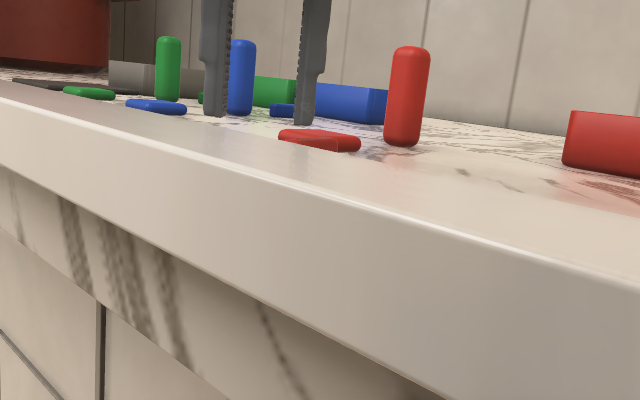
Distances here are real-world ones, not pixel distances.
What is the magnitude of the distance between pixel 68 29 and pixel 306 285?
4.972 feet

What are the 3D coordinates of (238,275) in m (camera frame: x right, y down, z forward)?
(-0.019, 0.018, 0.126)

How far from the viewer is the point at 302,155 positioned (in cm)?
15.1

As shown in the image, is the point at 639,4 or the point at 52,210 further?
the point at 639,4

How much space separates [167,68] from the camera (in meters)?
0.733

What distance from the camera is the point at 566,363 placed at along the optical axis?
7.6 centimetres

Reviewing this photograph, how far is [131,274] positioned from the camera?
225 mm

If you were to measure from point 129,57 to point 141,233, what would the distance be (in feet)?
6.711

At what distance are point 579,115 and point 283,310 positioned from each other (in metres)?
0.428

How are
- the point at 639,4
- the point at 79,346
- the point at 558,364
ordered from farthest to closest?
1. the point at 639,4
2. the point at 79,346
3. the point at 558,364

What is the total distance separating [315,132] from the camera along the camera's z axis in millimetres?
409

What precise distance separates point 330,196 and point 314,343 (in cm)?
6.5

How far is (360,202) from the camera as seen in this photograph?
0.100 metres

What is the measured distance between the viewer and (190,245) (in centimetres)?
13.9

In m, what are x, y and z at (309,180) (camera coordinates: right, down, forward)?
(-0.002, -0.004, 0.114)

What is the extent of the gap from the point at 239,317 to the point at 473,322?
0.106m

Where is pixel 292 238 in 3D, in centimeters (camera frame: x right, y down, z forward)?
(-0.6, 0.8, 11.3)

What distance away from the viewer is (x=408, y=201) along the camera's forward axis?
0.338 feet

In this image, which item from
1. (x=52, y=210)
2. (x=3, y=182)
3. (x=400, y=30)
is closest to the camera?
(x=52, y=210)

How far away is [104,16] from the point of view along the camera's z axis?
4.959 ft

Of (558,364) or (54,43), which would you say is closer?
(558,364)

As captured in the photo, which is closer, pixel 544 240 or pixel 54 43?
pixel 544 240

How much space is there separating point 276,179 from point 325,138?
0.694 ft
